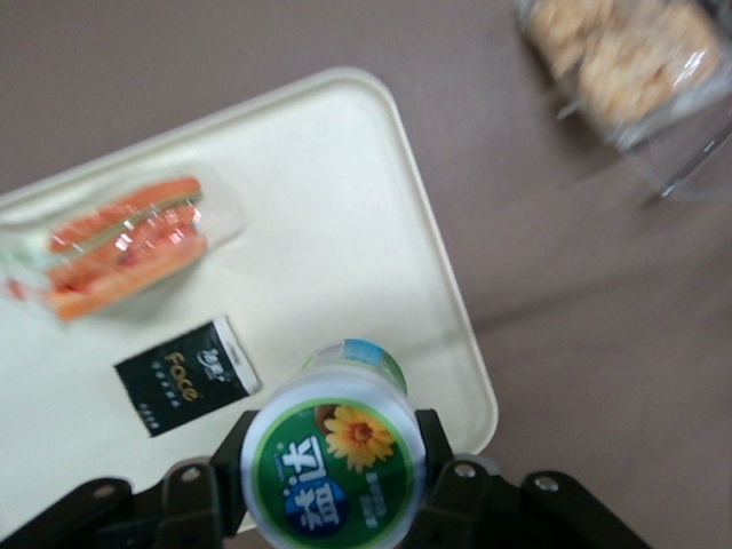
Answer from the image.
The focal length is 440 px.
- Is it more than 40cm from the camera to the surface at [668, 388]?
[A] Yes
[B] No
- [B]
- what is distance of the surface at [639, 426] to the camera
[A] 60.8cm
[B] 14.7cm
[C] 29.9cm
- [C]
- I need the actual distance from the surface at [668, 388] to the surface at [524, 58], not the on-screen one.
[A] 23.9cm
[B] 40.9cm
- [A]
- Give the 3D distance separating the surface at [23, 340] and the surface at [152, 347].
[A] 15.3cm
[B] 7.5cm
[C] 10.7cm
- [C]
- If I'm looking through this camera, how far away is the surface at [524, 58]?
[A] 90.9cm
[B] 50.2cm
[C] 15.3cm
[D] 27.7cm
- [D]
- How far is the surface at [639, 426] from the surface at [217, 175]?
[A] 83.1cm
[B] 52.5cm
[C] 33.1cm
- [C]
